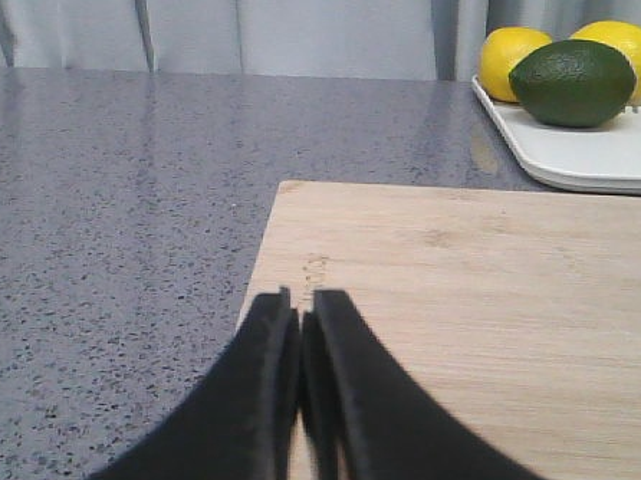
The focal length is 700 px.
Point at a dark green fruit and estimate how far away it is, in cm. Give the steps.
Location: (575, 84)
Edges: (572, 40), (572, 127)
Size in the image = 127 - 40 = 87 px
Physical size ≈ 6.3 cm
Depth = focal length · physical size / size in the image = 700 · 6.3 / 87 = 50.7 cm
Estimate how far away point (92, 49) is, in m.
0.688
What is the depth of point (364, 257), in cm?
30.9
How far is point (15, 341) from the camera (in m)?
0.276
